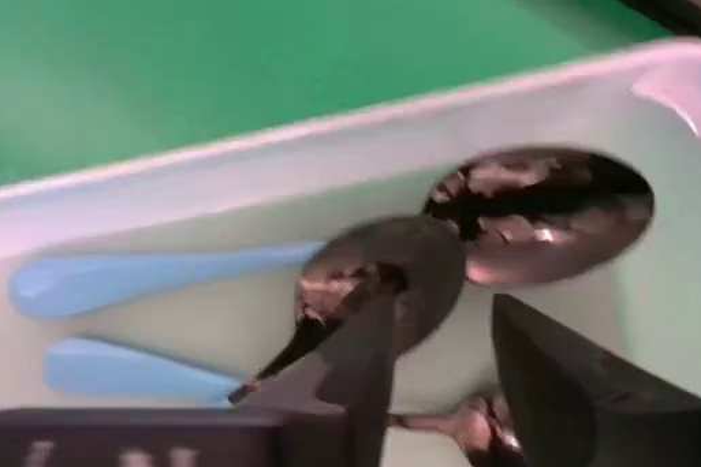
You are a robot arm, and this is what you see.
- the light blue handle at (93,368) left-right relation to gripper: left
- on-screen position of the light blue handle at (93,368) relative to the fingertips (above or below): below
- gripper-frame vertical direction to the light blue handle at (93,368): down
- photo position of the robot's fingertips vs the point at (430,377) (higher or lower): higher
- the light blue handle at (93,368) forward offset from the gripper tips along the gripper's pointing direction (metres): 0.037
